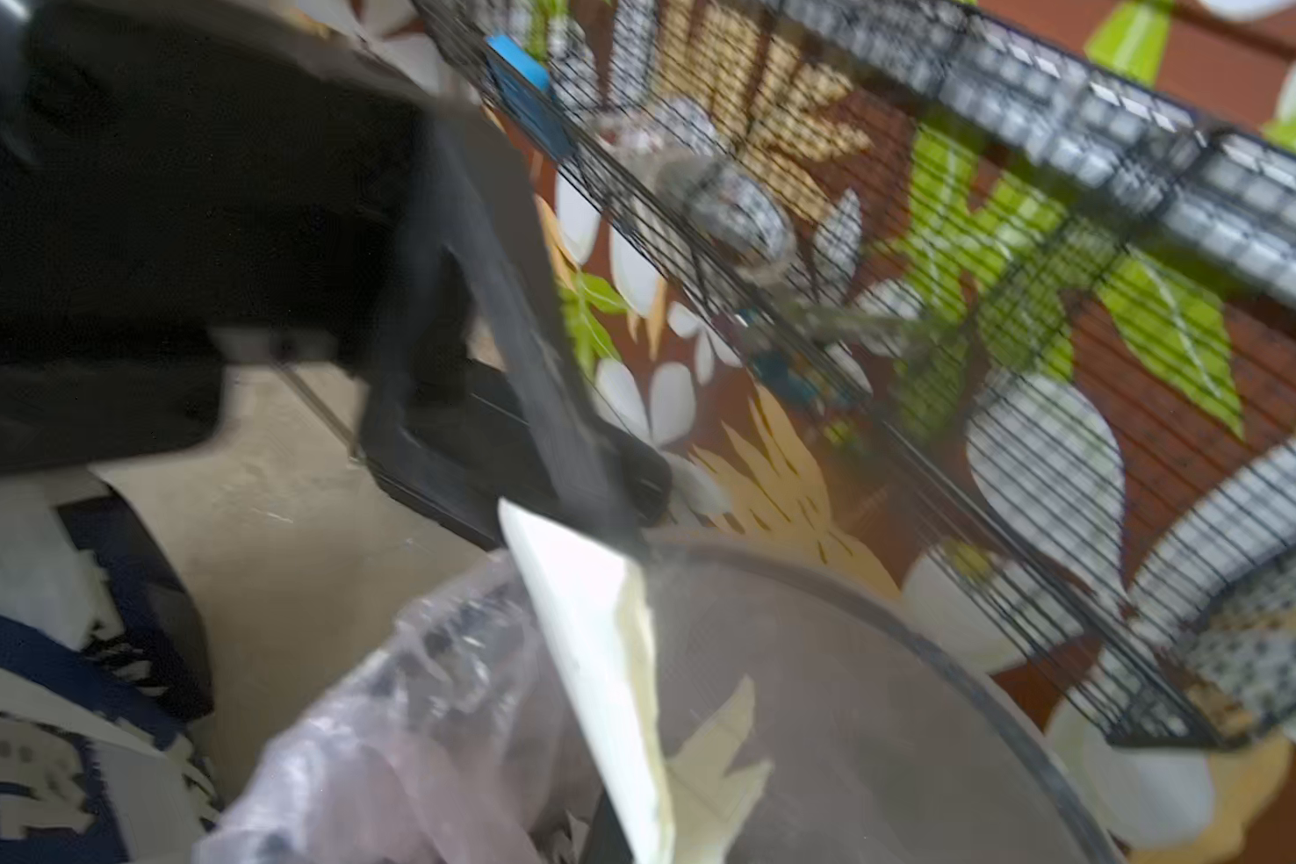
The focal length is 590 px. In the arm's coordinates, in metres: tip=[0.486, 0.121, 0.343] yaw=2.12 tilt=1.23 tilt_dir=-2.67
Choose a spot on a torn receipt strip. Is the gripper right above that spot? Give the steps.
Torn receipt strip: at (683, 804)
Going straight down, the gripper lands at: (634, 813)
Error right in the image ≈ 0.005 m
Error up in the image ≈ -0.002 m
Image right, in the arm's axes = (cos(yaw), sin(yaw)) = (cos(2.12), sin(2.12)) = (-0.522, 0.853)
Image up, in the arm's axes = (-sin(yaw), cos(yaw)) = (-0.853, -0.522)
Move = error right × image right + error up × image up = 0.005 × (-0.522, 0.853) + (-0.002) × (-0.853, -0.522) = (-0.001, 0.005) m
Goal = tip + move = (0.486, 0.121) + (-0.001, 0.005) = (0.485, 0.126) m
Length of the move = √((-0.001)² + 0.005²) = 0.005 m
Lined up (within 0.02 m)? 0.005 < 0.02, so yes
